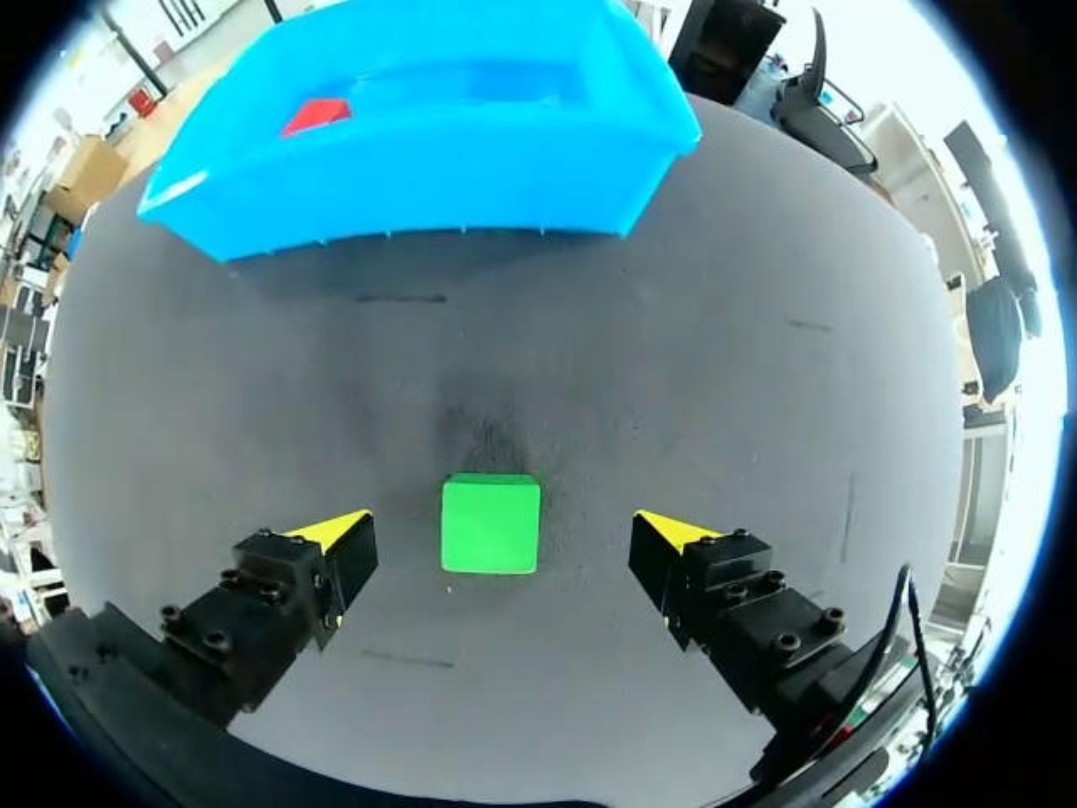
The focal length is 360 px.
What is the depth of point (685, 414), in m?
0.131
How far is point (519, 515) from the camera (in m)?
0.098
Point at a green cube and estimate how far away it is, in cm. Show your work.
Position in the image: (490, 526)
Edge pixels: (441, 524), (539, 524)
Size in pixels = 539 - 441 = 98 px
True size ≈ 2.8 cm
Depth = focal length · true size / size in pixels = 360 · 2.8 / 98 = 10.3 cm
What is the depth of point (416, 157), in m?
0.091
